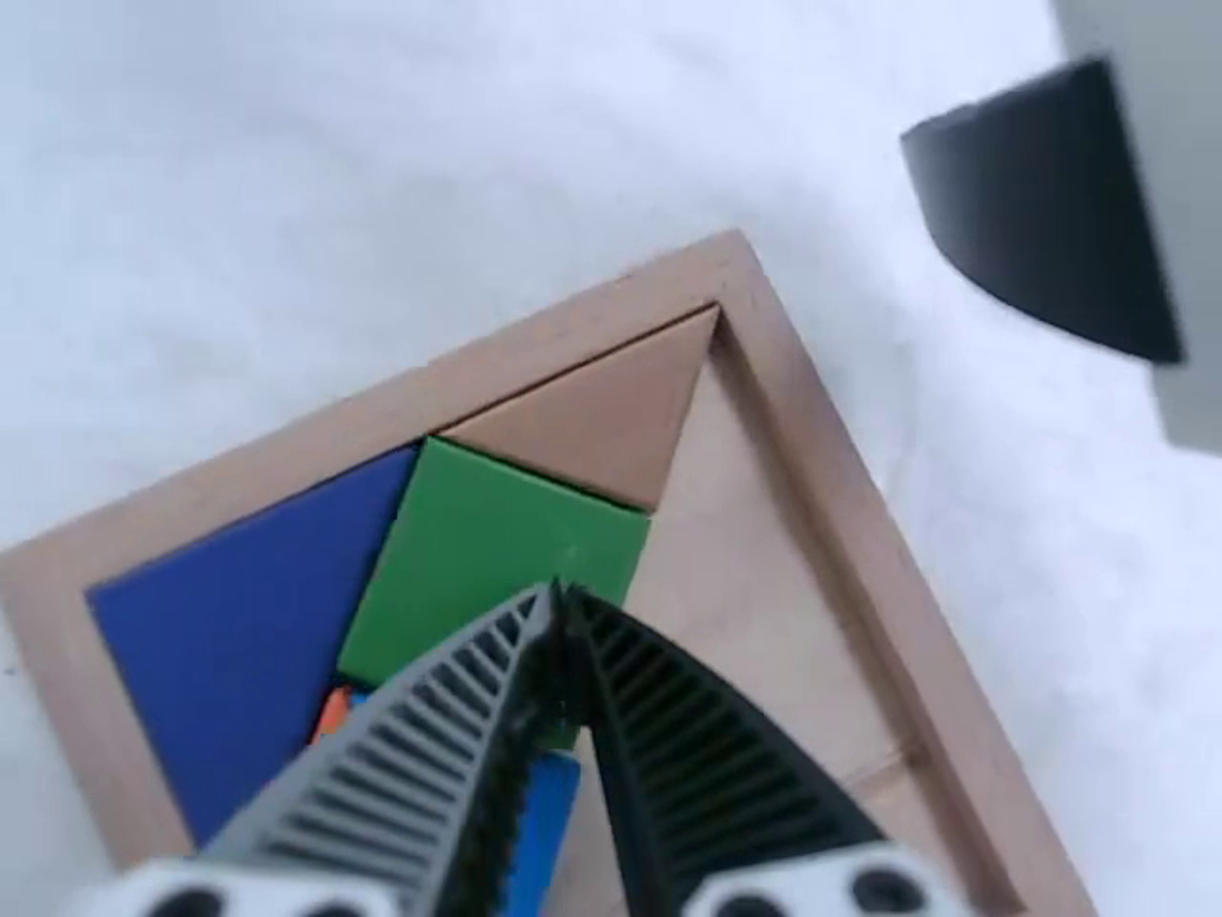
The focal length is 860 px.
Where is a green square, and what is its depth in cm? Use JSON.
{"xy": [482, 530], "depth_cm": 13.0}
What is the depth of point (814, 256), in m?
0.15
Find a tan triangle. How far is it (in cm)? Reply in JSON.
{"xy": [600, 428], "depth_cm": 13.5}
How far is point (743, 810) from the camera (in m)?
0.09
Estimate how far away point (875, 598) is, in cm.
13.8
